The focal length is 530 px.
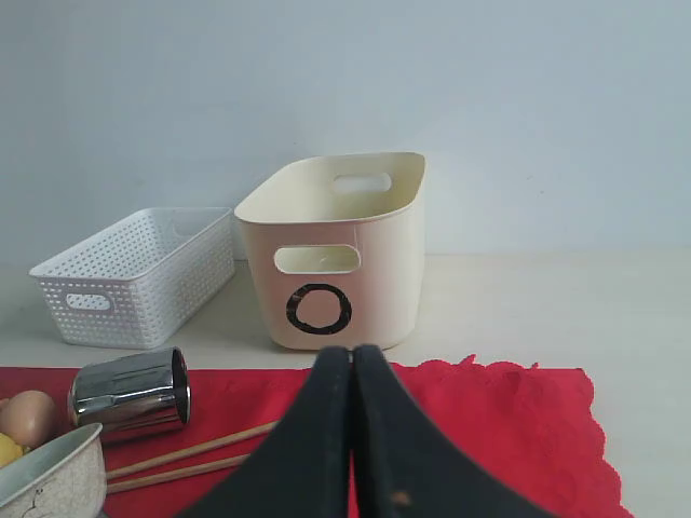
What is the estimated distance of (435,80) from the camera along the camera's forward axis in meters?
0.623

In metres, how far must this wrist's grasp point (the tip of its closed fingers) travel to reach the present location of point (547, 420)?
0.326

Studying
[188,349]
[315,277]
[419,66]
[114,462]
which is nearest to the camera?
[114,462]

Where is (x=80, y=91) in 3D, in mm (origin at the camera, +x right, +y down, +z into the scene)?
(-354, -198, 724)

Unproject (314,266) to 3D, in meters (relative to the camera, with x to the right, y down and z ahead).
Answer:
(-0.036, 0.036, 0.673)

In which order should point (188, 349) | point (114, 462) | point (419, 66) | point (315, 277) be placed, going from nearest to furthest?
1. point (114, 462)
2. point (315, 277)
3. point (188, 349)
4. point (419, 66)

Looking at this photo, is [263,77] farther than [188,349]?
Yes

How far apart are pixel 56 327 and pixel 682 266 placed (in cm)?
71.7

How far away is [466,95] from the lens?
2.042ft

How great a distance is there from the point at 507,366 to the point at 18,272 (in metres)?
0.695

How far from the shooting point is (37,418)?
42.9cm

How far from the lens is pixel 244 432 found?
42.3 cm

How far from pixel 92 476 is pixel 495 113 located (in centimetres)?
53.0

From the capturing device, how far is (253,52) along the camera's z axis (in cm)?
65.6

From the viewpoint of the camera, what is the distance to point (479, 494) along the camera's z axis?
0.210 ft

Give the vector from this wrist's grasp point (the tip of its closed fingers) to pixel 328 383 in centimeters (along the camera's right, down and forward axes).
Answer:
(-0.4, -0.7, -2.3)

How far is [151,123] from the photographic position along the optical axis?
2.366 ft

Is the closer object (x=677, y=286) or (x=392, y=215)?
(x=392, y=215)

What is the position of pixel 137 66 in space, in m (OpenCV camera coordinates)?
(-0.266, -0.222, 0.694)

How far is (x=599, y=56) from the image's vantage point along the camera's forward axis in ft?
1.896

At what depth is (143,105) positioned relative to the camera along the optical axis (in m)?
0.713

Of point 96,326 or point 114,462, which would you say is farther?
point 96,326

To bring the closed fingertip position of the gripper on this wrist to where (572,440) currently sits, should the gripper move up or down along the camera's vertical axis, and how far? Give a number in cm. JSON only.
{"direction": "down", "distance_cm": 10.9}

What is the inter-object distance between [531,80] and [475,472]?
1.977 ft

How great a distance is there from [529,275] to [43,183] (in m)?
0.693

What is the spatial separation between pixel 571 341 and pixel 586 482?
0.557 ft

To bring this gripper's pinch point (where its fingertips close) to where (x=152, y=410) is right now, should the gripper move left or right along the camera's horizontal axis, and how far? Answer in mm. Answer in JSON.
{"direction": "left", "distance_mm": 150}
